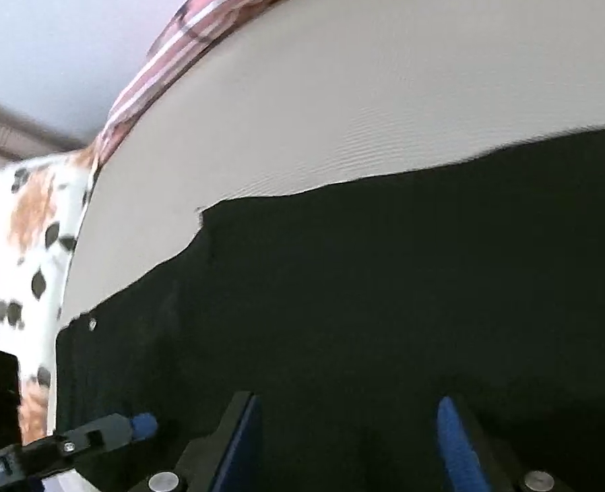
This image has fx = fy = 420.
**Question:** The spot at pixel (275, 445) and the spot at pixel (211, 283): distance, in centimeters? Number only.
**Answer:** 13.0

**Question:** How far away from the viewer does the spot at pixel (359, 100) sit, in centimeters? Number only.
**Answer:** 26.8

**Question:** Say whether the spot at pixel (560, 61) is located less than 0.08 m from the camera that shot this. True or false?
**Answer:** False.

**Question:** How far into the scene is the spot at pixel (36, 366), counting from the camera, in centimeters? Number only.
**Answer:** 62.1

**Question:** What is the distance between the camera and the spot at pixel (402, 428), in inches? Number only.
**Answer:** 6.5

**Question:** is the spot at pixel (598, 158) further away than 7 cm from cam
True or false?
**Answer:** True.

